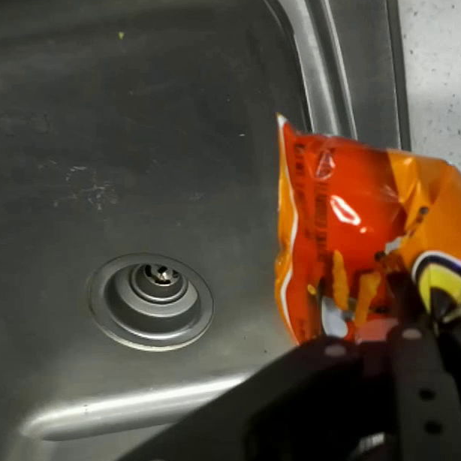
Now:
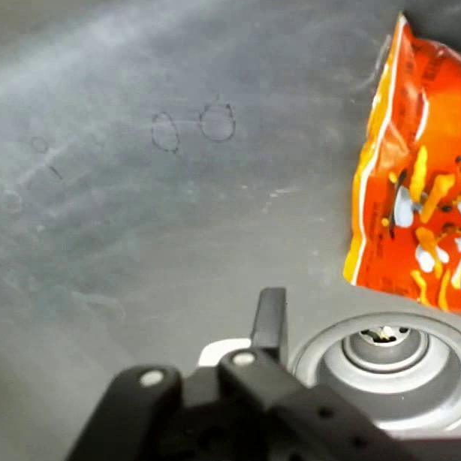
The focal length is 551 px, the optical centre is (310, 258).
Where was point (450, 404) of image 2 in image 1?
[195, 321]
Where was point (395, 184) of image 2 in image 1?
moved
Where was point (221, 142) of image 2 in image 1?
[40, 134]
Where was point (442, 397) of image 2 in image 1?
[191, 317]
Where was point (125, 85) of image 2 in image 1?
out of view
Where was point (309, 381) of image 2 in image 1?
[100, 297]
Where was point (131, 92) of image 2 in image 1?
out of view
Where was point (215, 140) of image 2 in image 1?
[36, 132]
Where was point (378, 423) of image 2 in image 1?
[149, 332]
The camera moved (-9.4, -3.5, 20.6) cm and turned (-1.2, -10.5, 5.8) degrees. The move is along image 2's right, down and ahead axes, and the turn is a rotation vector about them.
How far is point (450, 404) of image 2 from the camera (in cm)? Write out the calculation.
Same point in image 1: (195, 321)
Lens distortion: small
Corrected for the turn = (195, 321) rotated by (1.2, 10.5, -5.8) degrees = (304, 314)
Shift in x = 304 - 450 = -146 px
Pixels from centre = 304 - 310 = -6 px
Depth = (focal length · move right - pixels from centre · move ahead) / shift = (551 · (-9.4) - (-6) · 20.6) / (-146) = (-5179.4 - (-123.6)) / (-146) = -5055.8 / (-146) = 34.6 cm
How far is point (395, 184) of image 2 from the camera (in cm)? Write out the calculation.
Same point in image 1: it moved, so can't triangulate
Depth ≈ 19.7 cm
